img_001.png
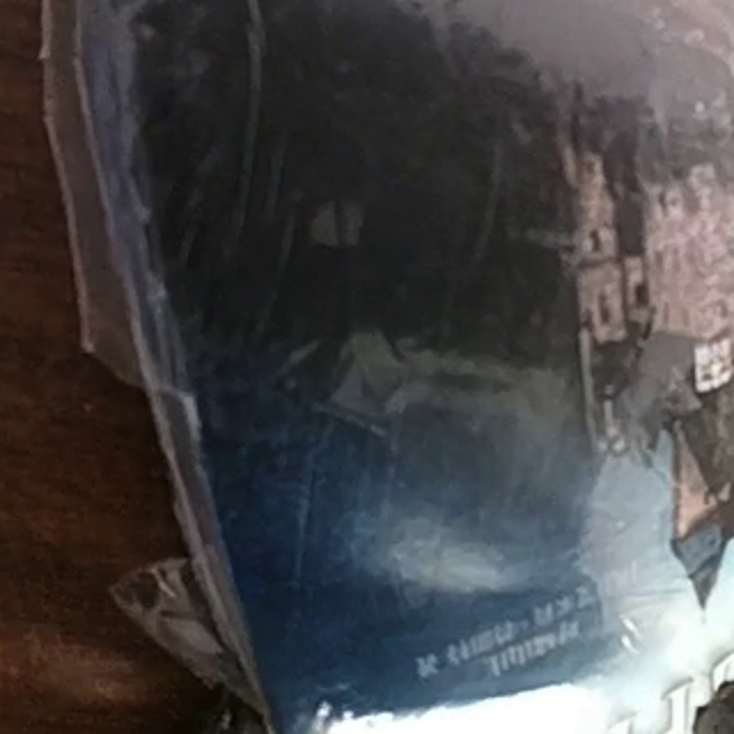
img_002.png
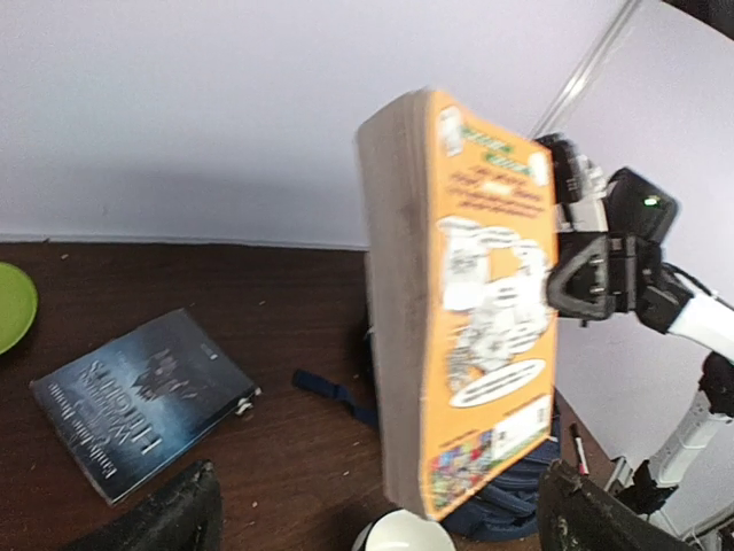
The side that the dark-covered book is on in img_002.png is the left.
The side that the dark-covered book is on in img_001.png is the right.
